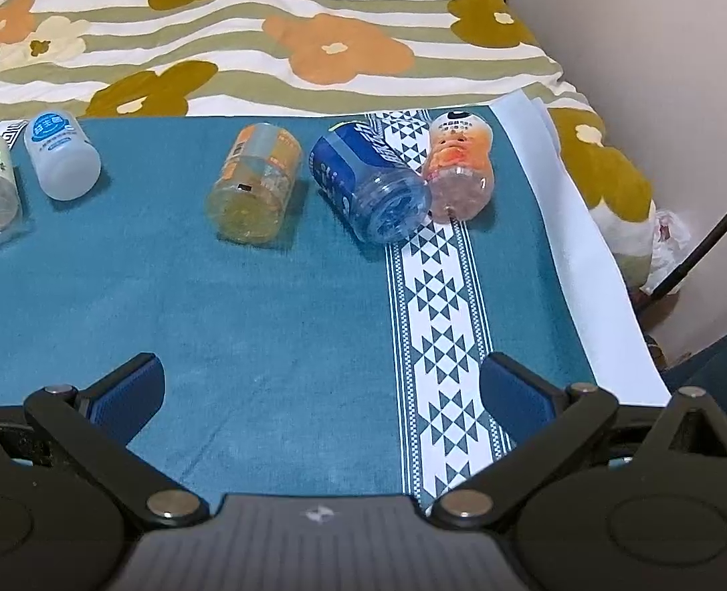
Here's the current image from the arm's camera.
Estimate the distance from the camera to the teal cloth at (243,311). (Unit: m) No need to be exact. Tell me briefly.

I'd say 0.34 meters.

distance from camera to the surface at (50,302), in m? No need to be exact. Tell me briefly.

Its depth is about 0.33 meters.

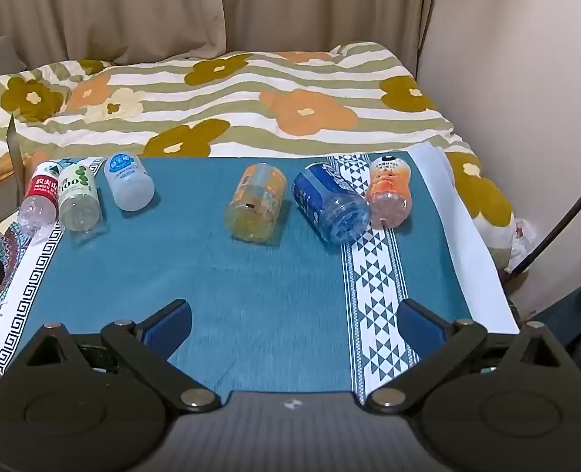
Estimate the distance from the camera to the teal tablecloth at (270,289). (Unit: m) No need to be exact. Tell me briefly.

I'd say 0.34 meters.

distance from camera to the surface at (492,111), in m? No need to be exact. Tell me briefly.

Its depth is about 0.83 meters.

